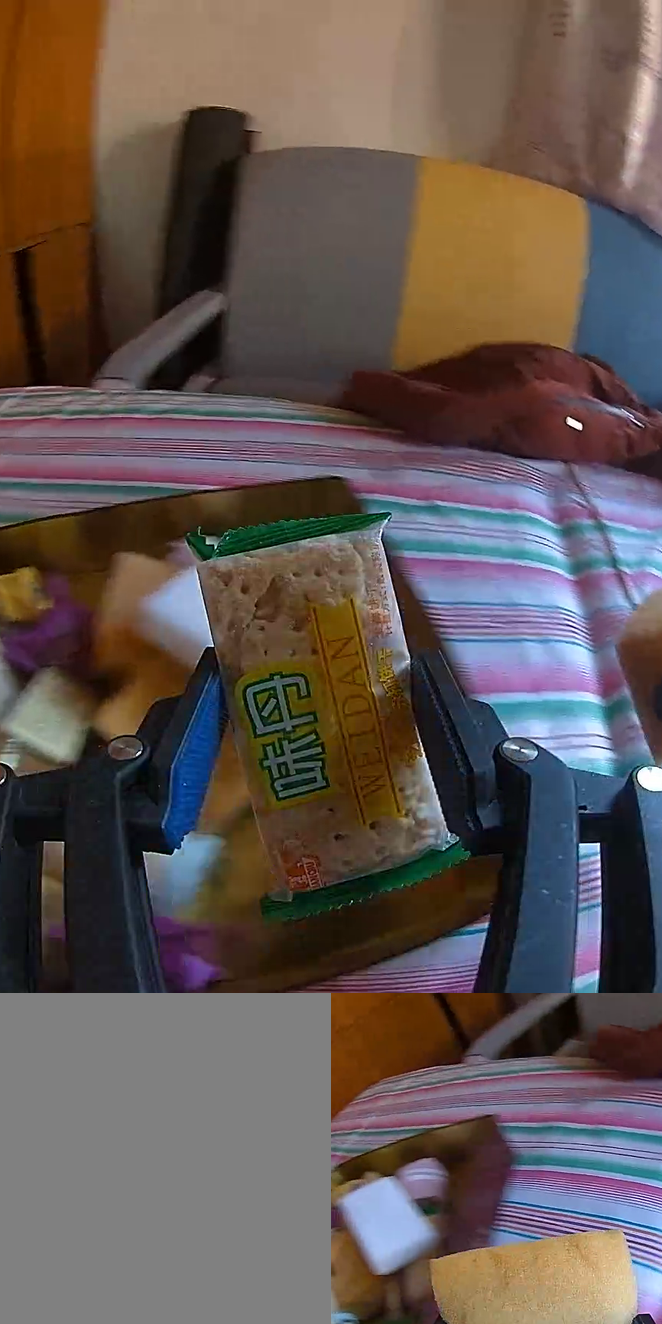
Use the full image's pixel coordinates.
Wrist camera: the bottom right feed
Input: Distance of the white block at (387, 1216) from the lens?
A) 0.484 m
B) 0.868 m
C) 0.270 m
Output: C) 0.270 m
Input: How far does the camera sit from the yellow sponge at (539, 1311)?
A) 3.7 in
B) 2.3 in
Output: A) 3.7 in
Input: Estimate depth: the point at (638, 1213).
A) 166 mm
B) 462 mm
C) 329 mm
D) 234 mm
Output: D) 234 mm
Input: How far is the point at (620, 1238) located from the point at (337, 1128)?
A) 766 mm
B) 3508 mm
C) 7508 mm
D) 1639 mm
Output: A) 766 mm
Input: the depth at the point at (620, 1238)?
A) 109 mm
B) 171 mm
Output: A) 109 mm
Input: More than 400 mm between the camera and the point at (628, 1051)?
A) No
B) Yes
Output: A) No
